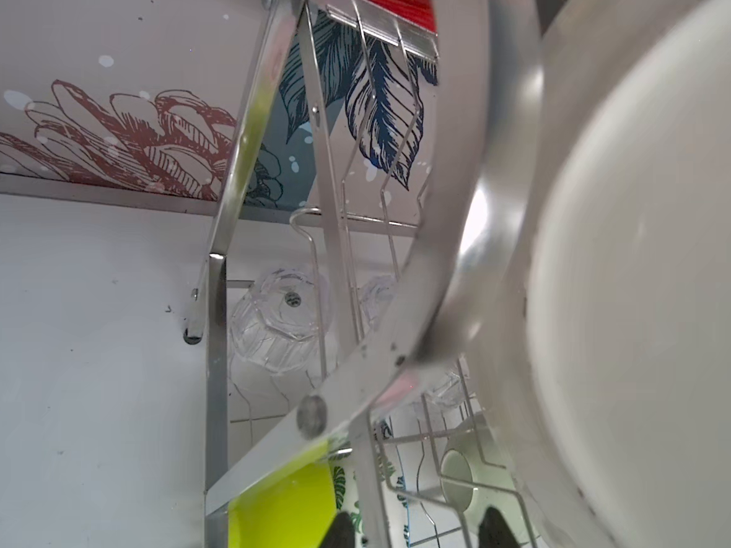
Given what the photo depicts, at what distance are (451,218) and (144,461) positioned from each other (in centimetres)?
39.1

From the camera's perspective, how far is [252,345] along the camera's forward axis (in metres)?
0.32

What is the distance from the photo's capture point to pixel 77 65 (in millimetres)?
391

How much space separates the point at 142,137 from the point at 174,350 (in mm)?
206

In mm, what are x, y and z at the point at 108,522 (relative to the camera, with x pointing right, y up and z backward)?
(-192, -177, -339)

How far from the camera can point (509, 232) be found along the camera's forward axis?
2.47 inches

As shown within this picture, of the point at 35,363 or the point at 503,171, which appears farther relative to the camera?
the point at 35,363

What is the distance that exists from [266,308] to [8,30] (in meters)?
0.28

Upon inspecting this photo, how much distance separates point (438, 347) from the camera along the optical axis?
0.229ft

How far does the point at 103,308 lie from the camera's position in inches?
16.24

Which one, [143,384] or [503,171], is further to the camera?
[143,384]

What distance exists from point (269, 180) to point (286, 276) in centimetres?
23.2

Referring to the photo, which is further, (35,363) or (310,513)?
(35,363)

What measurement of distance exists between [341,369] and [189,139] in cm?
44.8

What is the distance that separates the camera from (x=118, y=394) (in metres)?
0.38

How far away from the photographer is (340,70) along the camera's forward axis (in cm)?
44.2

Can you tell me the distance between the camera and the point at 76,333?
0.39 meters

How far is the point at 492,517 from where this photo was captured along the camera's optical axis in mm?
82

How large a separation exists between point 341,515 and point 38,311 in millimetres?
403

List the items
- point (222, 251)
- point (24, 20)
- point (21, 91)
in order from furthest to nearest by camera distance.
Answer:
1. point (21, 91)
2. point (24, 20)
3. point (222, 251)

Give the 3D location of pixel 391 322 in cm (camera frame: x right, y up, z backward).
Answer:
(0.5, -0.8, -7.6)

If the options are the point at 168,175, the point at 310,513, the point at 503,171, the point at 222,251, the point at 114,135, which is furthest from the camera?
the point at 168,175

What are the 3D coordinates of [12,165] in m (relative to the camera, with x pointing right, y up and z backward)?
(-0.336, 0.097, -0.452)
